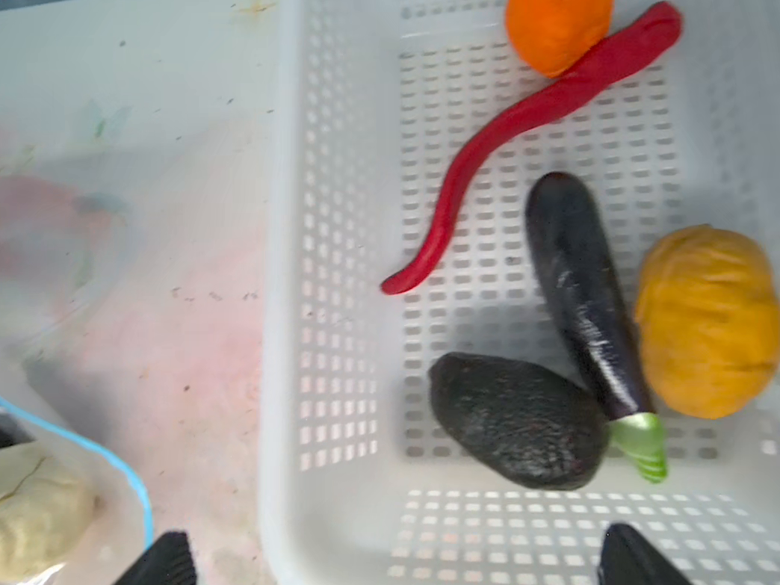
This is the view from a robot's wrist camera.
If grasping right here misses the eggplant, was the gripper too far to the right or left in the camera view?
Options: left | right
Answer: left
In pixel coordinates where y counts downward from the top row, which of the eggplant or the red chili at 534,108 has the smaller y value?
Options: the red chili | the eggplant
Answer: the red chili
